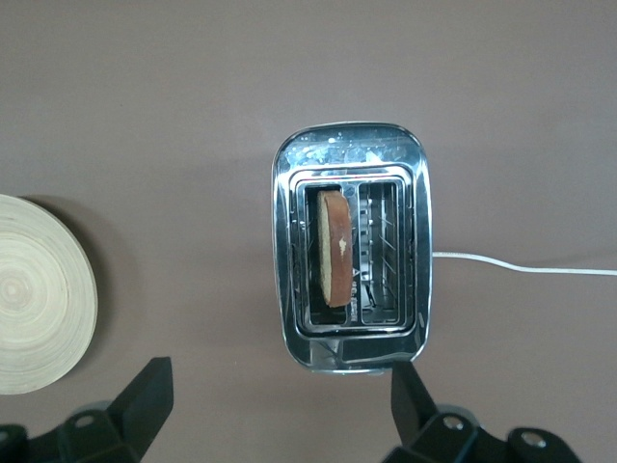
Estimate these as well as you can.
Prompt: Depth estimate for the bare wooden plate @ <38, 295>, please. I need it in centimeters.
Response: About 56.0 centimeters

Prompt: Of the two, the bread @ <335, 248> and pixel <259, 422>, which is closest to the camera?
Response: The bread @ <335, 248>

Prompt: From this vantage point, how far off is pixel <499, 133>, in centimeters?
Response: About 51.9 centimeters

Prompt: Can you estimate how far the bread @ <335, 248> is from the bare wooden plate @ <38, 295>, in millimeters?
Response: About 506 millimeters

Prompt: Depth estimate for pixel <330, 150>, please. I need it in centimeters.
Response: About 35.3 centimeters

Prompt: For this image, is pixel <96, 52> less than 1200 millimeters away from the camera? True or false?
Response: True

